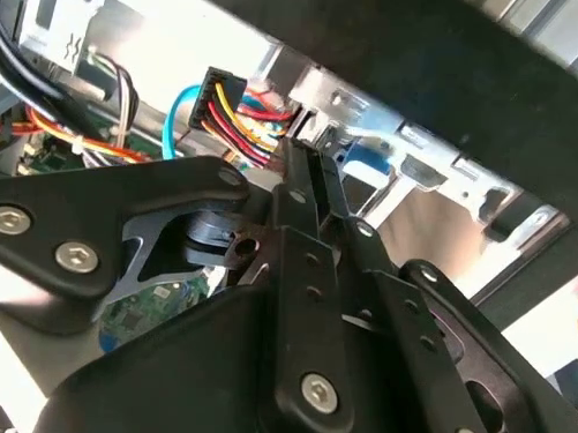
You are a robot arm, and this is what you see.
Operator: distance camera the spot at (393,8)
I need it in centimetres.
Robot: around 11.8 cm
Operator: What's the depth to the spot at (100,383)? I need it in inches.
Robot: around 2.4 in
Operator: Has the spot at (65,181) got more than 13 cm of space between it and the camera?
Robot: nope
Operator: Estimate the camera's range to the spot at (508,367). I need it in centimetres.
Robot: around 9.9 cm
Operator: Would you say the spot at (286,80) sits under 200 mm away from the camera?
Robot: yep
